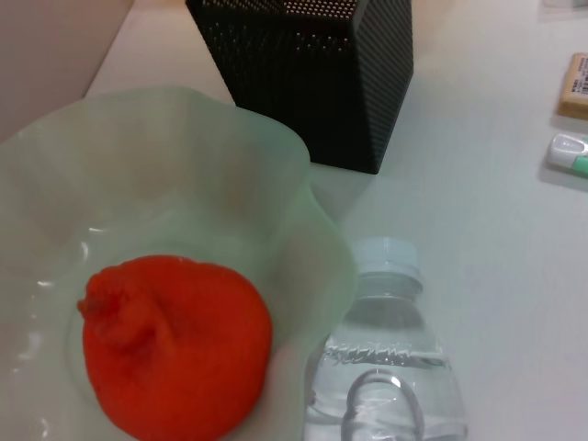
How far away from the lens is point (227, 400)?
0.22 meters

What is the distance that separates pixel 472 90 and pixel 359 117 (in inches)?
3.55

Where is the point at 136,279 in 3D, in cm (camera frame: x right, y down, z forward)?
(-5.9, 2.3, 22.1)

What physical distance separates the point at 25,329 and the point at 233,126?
0.15m

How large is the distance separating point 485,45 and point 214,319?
0.22 meters

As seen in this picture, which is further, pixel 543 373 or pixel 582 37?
pixel 582 37

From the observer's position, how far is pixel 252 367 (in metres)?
0.23

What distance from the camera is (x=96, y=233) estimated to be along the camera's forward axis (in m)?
0.31

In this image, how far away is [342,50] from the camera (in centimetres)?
21.7

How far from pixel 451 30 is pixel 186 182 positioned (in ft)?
0.58

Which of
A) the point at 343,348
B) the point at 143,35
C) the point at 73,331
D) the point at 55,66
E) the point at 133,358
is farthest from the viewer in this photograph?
the point at 143,35

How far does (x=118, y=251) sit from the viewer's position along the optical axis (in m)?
0.31

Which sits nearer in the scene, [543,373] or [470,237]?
[543,373]

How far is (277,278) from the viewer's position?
26.9 cm

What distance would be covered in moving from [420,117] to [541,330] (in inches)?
5.03

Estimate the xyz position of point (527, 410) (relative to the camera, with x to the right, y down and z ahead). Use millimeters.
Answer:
(99, 77, 232)

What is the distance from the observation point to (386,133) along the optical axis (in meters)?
0.29

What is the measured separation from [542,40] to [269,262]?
0.19 meters

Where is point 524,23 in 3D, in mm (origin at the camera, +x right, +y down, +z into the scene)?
(134, -113, 319)

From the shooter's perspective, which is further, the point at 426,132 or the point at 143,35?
the point at 143,35

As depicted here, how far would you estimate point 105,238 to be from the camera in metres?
0.31

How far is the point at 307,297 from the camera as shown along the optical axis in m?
0.24

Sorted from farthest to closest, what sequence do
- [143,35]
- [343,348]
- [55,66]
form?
[143,35], [55,66], [343,348]
